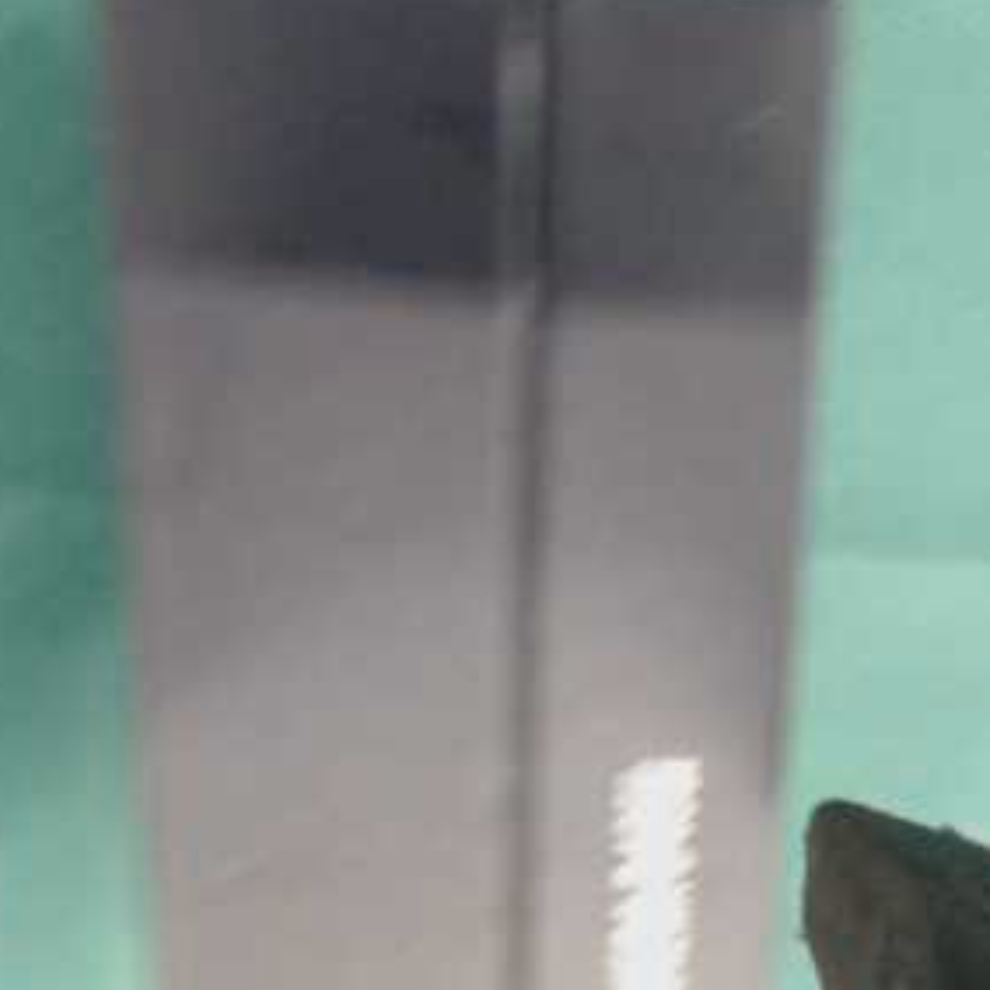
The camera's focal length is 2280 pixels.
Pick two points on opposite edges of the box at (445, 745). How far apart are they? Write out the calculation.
Actual span ≈ 5.2 cm
Edges: (140, 742), (777, 749)
Span in pixels = √((777 - 140)² + (749 - 742)²) = 637 px
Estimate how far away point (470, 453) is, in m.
0.175
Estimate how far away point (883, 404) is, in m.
0.259
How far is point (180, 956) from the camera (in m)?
0.197
